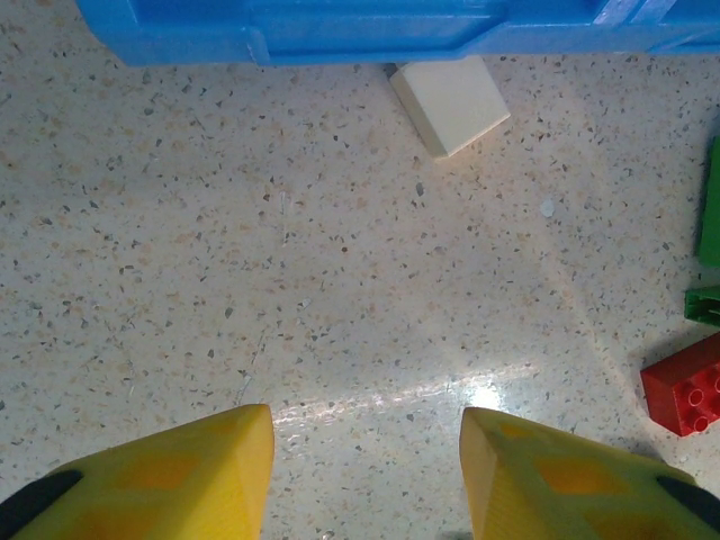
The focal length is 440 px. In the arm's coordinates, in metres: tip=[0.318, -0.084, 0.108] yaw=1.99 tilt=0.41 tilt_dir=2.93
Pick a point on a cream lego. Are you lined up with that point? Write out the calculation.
Cream lego: pixel (450, 104)
Spot straight below the gripper: (309, 318)
Offset right in the picture ≈ 0.053 m
Offset up in the picture ≈ 0.086 m
Picture right, in the arm's axes = (cos(yaw), sin(yaw)) = (cos(1.99), sin(1.99)) = (-0.407, 0.913)
Picture up, in the arm's axes = (-sin(yaw), cos(yaw)) = (-0.913, -0.407)
Move = offset right × picture right + offset up × picture up = 0.053 × (-0.407, 0.913) + 0.086 × (-0.913, -0.407) = (-0.100, 0.013) m
New position = tip + move = (0.318, -0.084) + (-0.100, 0.013) = (0.218, -0.071) m
Distance to move = √((-0.100)² + 0.013²) = 0.101 m
Lined up (within 0.02 m)? 0.101 ≥ 0.02, so no
